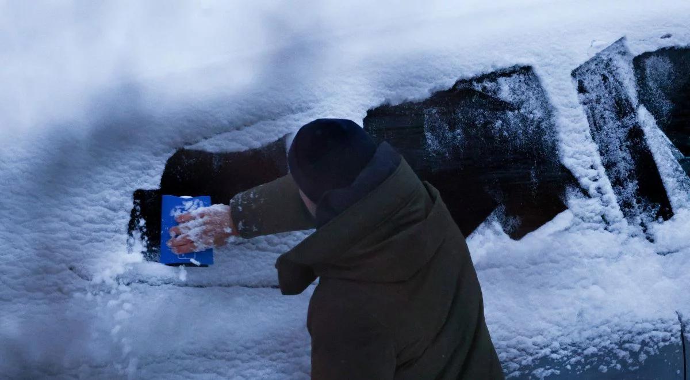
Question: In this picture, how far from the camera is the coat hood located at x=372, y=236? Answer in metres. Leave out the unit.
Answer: 1.49

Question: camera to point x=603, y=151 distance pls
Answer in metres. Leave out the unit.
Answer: 2.02

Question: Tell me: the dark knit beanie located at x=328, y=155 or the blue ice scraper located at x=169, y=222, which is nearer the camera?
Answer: dark knit beanie

